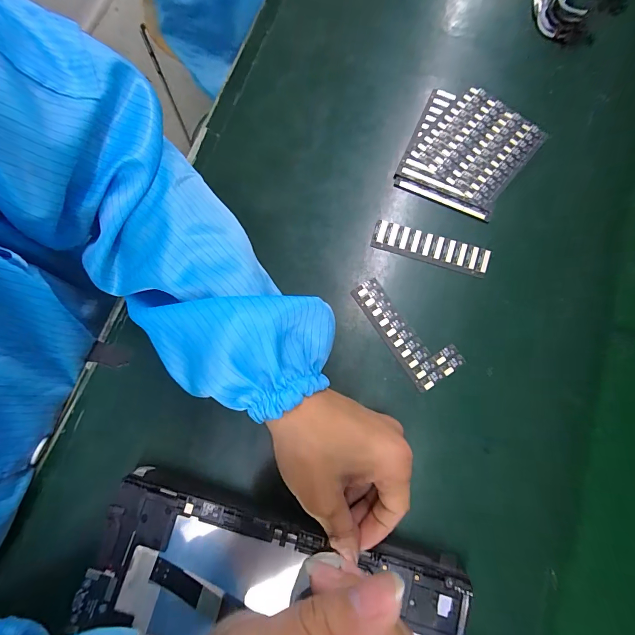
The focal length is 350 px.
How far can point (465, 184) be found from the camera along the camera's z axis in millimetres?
313

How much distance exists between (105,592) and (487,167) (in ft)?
1.424

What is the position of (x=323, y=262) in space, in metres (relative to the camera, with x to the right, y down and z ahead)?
(0.005, -0.048, 0.301)

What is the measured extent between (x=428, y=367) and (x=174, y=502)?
0.685 feet

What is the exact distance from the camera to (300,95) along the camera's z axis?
34.4cm

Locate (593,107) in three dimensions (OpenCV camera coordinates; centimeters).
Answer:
(27.0, -20.6, 34.1)

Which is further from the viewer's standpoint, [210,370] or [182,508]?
[182,508]

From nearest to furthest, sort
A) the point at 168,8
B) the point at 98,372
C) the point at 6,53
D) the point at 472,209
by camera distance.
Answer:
the point at 6,53 → the point at 98,372 → the point at 472,209 → the point at 168,8

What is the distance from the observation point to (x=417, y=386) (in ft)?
0.920

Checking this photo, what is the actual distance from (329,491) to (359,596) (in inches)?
3.66

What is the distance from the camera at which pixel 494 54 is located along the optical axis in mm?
347

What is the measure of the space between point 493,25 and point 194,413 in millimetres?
484

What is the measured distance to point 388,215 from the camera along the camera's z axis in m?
0.308

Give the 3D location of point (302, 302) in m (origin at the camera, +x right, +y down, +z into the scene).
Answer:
(-0.009, -0.009, 0.216)

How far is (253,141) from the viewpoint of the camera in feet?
1.065

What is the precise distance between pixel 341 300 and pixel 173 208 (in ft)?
0.471

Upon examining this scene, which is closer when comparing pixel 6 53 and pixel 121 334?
pixel 6 53

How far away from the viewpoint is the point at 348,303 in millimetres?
292

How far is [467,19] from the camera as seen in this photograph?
14.66 inches

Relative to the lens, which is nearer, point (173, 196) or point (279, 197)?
point (173, 196)

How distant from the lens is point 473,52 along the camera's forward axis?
0.351m

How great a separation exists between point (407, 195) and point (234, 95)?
0.193 m

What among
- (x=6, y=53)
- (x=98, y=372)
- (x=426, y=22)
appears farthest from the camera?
(x=426, y=22)
